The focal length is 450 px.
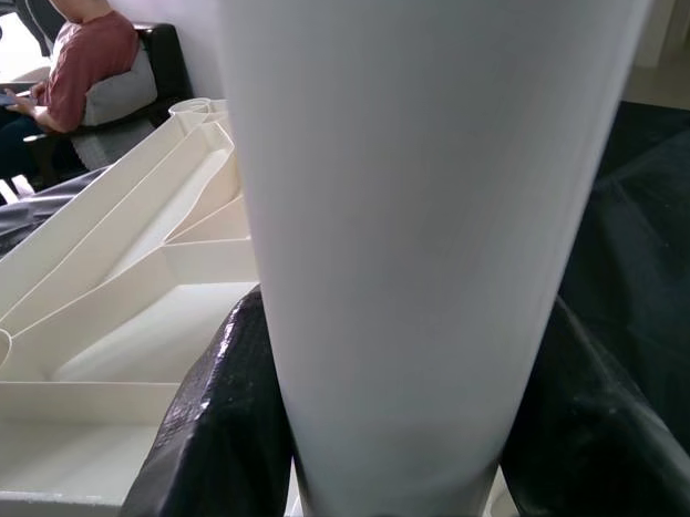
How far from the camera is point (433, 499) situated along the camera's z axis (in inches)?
2.51

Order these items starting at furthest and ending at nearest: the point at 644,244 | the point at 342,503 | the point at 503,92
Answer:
1. the point at 644,244
2. the point at 342,503
3. the point at 503,92

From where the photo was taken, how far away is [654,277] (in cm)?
23.1

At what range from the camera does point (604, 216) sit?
0.277 meters

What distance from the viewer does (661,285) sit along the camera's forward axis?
0.743ft

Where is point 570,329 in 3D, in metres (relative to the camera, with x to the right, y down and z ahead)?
(0.032, 0.010, 0.063)

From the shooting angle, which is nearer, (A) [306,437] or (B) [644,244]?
(A) [306,437]

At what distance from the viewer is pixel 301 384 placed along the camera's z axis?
0.058 m

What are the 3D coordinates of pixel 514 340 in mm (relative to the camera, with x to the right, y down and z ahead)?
(20, 10, 53)

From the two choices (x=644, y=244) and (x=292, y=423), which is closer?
(x=292, y=423)

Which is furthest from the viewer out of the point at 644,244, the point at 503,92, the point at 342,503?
the point at 644,244

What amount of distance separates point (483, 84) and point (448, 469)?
0.049 m

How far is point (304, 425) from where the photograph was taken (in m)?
0.062

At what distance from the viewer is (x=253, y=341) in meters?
0.063

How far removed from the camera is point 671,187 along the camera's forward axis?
0.293 m

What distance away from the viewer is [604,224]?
27.1 cm

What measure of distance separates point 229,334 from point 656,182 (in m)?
0.332

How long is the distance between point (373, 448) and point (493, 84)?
46mm

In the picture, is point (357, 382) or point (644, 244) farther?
point (644, 244)

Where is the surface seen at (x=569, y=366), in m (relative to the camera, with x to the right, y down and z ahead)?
(0.029, 0.014, 0.058)

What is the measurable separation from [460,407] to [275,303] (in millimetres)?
26

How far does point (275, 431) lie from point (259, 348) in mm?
11

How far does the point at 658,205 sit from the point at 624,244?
5.1 cm
